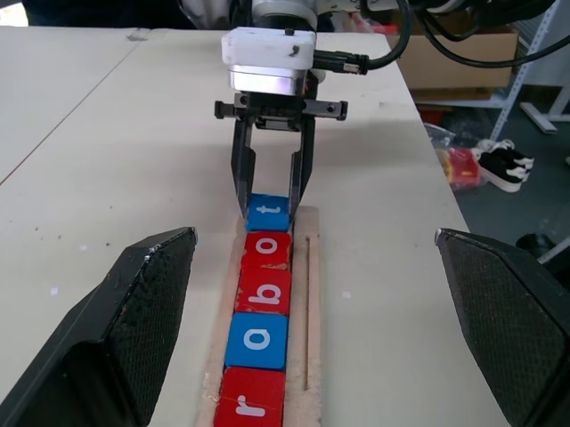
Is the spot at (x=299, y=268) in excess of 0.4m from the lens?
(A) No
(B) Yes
A

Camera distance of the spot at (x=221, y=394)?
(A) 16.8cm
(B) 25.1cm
A

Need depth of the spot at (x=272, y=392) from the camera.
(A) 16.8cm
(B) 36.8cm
A

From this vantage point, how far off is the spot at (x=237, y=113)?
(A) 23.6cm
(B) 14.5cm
A

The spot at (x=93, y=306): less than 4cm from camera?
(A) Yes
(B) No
B

